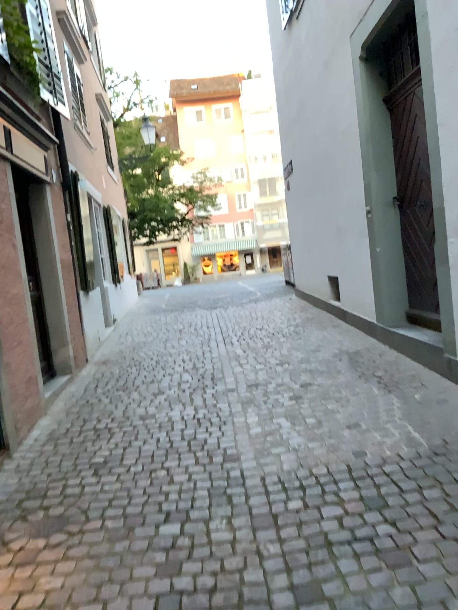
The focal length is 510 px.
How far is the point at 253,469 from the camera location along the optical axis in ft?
9.43

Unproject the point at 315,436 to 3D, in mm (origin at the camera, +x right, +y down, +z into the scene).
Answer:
(544, 864, 3203)

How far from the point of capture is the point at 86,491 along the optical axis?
2789mm

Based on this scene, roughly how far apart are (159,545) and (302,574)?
0.64 meters

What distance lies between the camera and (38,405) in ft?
13.1

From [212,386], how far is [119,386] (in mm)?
943

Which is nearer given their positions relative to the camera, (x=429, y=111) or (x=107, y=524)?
(x=107, y=524)

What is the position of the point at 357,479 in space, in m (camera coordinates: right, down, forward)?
(0.66, 0.92, 2.60)

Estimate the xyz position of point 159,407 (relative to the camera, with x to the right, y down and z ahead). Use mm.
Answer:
(-553, 887, 4152)

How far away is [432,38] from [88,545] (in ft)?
12.1

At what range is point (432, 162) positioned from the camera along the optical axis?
3584 millimetres

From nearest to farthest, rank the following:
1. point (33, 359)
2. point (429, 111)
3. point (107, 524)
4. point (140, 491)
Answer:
point (107, 524) → point (140, 491) → point (429, 111) → point (33, 359)

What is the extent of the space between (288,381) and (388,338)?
119 centimetres

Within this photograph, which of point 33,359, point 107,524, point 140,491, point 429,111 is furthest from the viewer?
point 33,359

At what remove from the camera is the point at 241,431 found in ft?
11.3

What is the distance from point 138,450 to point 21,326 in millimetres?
1352

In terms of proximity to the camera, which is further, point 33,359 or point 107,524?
point 33,359

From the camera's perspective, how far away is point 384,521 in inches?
87.0

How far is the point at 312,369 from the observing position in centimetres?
462

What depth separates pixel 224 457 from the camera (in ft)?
10.1

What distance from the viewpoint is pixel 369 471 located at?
2.66m

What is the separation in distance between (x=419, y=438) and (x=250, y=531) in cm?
123
